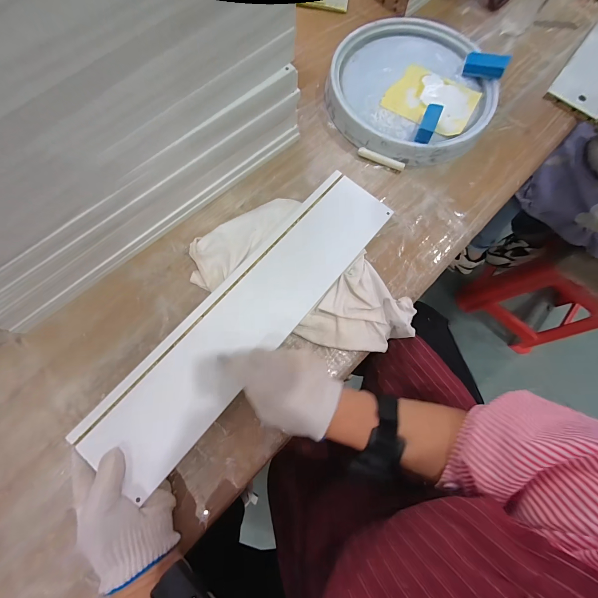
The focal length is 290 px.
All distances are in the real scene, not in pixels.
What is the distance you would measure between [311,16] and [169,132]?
49.8 cm

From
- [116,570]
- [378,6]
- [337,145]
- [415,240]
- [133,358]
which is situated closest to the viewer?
[116,570]

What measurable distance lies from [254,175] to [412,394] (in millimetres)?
439

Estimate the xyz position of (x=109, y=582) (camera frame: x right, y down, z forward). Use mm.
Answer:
(-181, 271, 273)

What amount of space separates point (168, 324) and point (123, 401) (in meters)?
0.112

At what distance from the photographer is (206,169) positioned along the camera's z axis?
1.376 ft

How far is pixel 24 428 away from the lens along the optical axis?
0.366 m

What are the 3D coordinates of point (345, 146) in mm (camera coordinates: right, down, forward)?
(82, -269, 504)

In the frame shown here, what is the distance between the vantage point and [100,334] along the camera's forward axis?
1.330 feet

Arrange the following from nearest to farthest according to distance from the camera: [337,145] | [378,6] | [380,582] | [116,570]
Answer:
1. [380,582]
2. [116,570]
3. [337,145]
4. [378,6]

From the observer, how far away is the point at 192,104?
1.120 feet

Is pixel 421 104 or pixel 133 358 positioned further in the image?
pixel 421 104

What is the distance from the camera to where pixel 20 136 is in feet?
0.793

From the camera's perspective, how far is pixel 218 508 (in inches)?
13.93

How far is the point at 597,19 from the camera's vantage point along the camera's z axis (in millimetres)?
644

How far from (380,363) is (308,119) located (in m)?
0.449

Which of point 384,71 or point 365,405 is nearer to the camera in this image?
point 365,405

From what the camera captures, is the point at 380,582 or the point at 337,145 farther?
the point at 337,145

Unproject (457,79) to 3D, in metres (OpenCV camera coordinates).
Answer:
(0.299, -0.412, 0.537)

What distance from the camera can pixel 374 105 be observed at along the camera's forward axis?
0.506 metres

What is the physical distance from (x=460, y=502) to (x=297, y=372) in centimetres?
18.1

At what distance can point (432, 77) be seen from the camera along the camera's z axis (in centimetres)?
53.0

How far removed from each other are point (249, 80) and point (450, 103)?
372 millimetres
